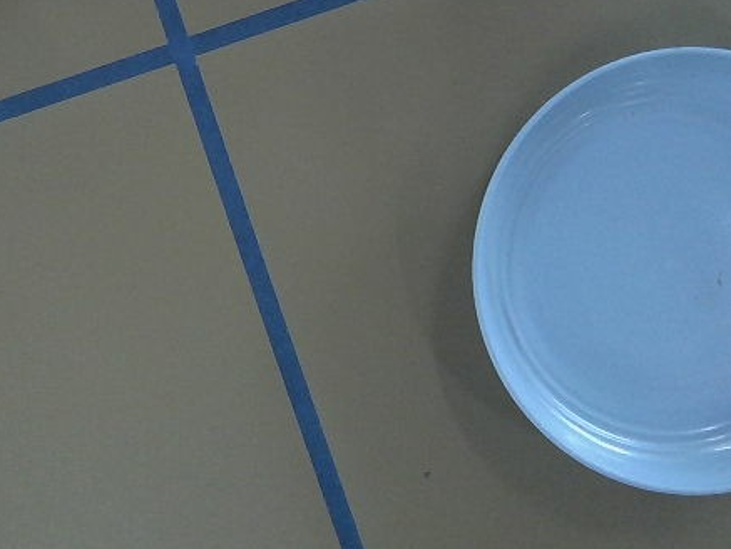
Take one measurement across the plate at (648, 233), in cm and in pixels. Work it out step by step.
Real size: about 19.5 cm
Edge pixels: (647, 52), (647, 487)
Size in pixels = 487 - 52 = 435 px
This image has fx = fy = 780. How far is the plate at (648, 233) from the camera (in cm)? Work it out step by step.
Distance = focal length * real size / size in pixels = 780 * 19.5 / 435 = 35.0 cm
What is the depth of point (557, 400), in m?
0.356
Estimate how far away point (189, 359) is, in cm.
36.5
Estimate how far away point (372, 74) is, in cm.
36.9
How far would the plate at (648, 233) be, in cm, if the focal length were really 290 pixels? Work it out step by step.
Distance = focal length * real size / size in pixels = 290 * 19.5 / 435 = 13.0 cm
